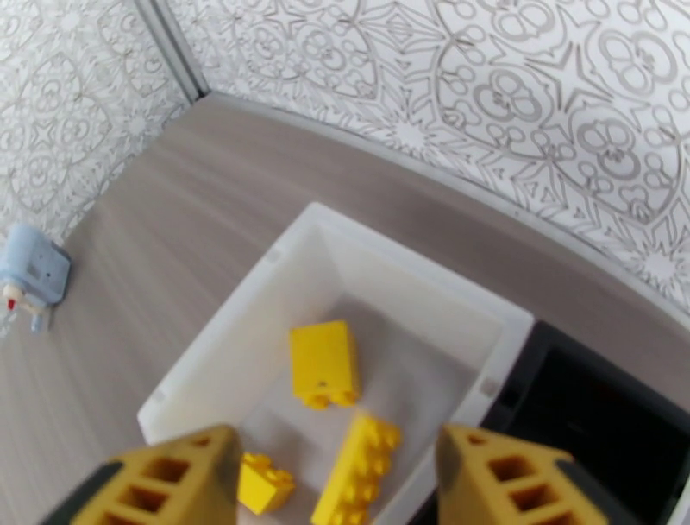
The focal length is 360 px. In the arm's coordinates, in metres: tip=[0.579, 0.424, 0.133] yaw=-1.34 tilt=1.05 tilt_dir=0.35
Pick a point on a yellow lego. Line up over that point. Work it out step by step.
Yellow lego: pixel (372, 439)
Where the gripper would land: (382, 453)
Offset right in the image ≈ -0.004 m
Offset up in the image ≈ 0.007 m
Image right, in the arm's axes = (cos(yaw), sin(yaw)) = (cos(-1.34), sin(-1.34)) = (0.229, -0.973)
Image up, in the arm's axes = (-sin(yaw), cos(yaw)) = (0.973, 0.229)
Move = offset right · image right + offset up · image up = -0.004 · (0.229, -0.973) + 0.007 · (0.973, 0.229) = (0.006, 0.005) m
Goal = tip + move = (0.579, 0.424) + (0.006, 0.005) = (0.585, 0.429) m
Length of the move = √(0.006² + 0.005²) = 0.008 m
Lined up before the move (within 0.02 m)? 0.008 < 0.02, so yes
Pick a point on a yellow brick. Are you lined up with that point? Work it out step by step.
Yellow brick: pixel (266, 487)
Where the gripper would land: (382, 453)
Offset right in the image ≈ -0.059 m
Offset up in the image ≈ -0.020 m
Image right, in the arm's axes = (cos(yaw), sin(yaw)) = (cos(-1.34), sin(-1.34)) = (0.229, -0.973)
Image up, in the arm's axes = (-sin(yaw), cos(yaw)) = (0.973, 0.229)
Move = offset right · image right + offset up · image up = -0.059 · (0.229, -0.973) + (-0.020) · (0.973, 0.229) = (-0.033, 0.053) m
Goal = tip + move = (0.579, 0.424) + (-0.033, 0.053) = (0.546, 0.477) m
Length of the move = √((-0.033)² + 0.053²) = 0.062 m
Lined up (within 0.02 m)? 0.062 ≥ 0.02, so no
